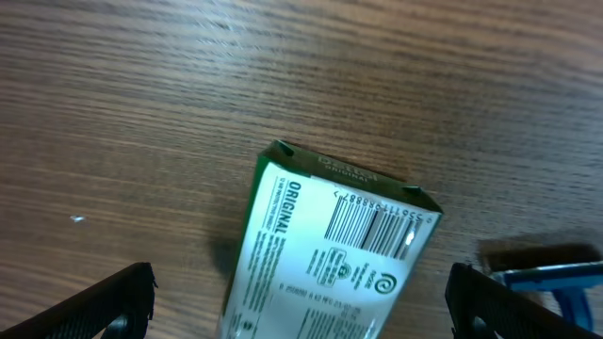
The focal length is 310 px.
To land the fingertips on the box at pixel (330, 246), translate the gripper 0.9 centimetres to the right, 1.1 centimetres up and 0.2 centimetres forward.
